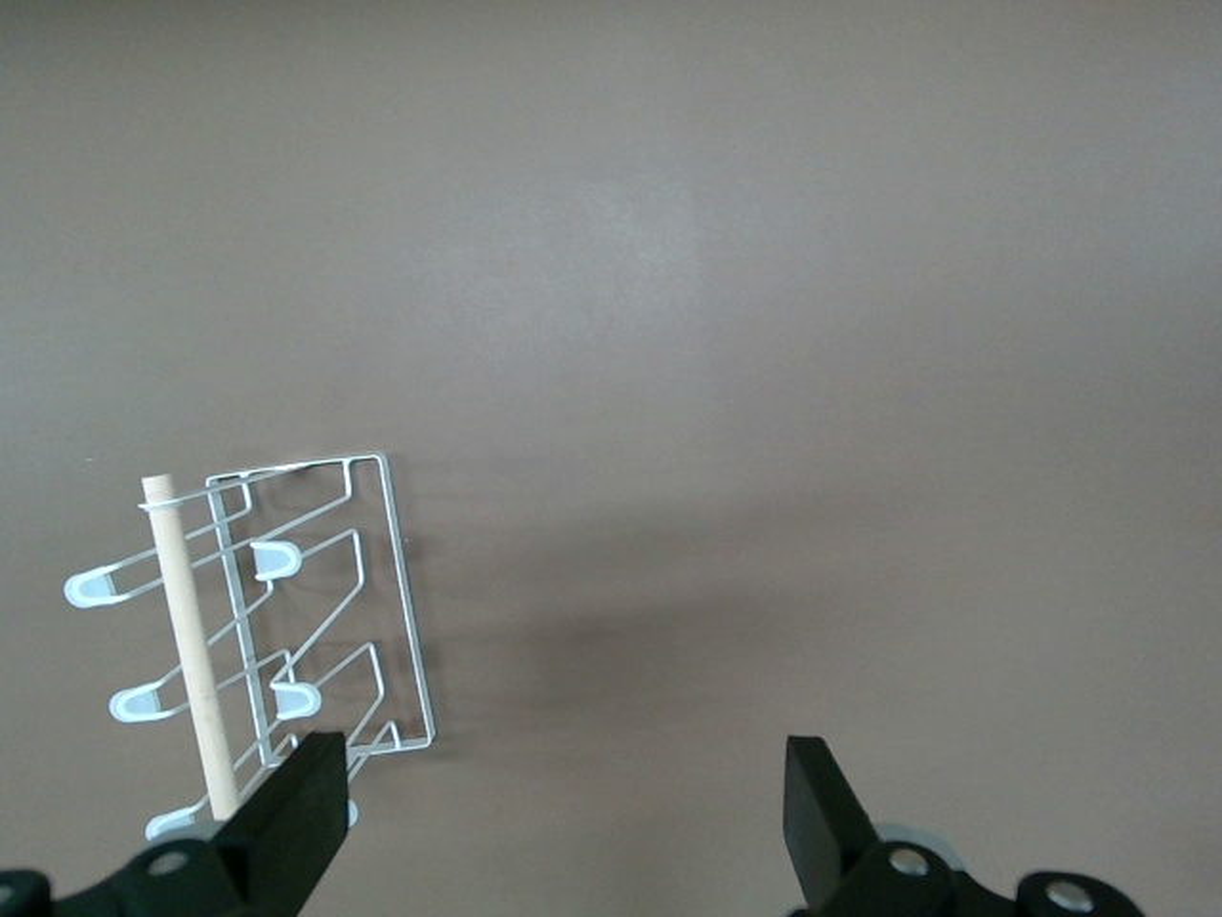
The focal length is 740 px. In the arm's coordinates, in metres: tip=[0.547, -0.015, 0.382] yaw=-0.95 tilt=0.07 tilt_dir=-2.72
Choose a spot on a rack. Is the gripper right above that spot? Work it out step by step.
Rack: at (319, 602)
Spot straight below the gripper: (610, 471)
Offset right in the picture ≈ -0.220 m
Offset up in the picture ≈ -0.096 m
Picture right, in the arm's axes = (cos(yaw), sin(yaw)) = (cos(-0.95), sin(-0.95)) = (0.582, -0.813)
Picture up, in the arm's axes = (-sin(yaw), cos(yaw)) = (0.813, 0.582)
Move = offset right × picture right + offset up × picture up = -0.220 × (0.582, -0.813) + (-0.096) × (0.813, 0.582) = (-0.206, 0.123) m
New position = tip + move = (0.547, -0.015) + (-0.206, 0.123) = (0.341, 0.108) m
Distance to move = √((-0.206)² + 0.123²) = 0.240 m
Lined up (within 0.02 m)? 0.240 ≥ 0.02, so no
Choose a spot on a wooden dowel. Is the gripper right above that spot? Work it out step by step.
Wooden dowel: at (188, 650)
Spot straight below the gripper: (610, 471)
Offset right in the picture ≈ -0.218 m
Offset up in the picture ≈ -0.064 m
Picture right, in the arm's axes = (cos(yaw), sin(yaw)) = (cos(-0.95), sin(-0.95)) = (0.582, -0.813)
Picture up, in the arm's axes = (-sin(yaw), cos(yaw)) = (0.813, 0.582)
Move = offset right × picture right + offset up × picture up = -0.218 × (0.582, -0.813) + (-0.064) × (0.813, 0.582) = (-0.179, 0.140) m
New position = tip + move = (0.547, -0.015) + (-0.179, 0.140) = (0.368, 0.125) m
Distance to move = √((-0.179)² + 0.140²) = 0.227 m
Lined up (within 0.02 m)? 0.227 ≥ 0.02, so no
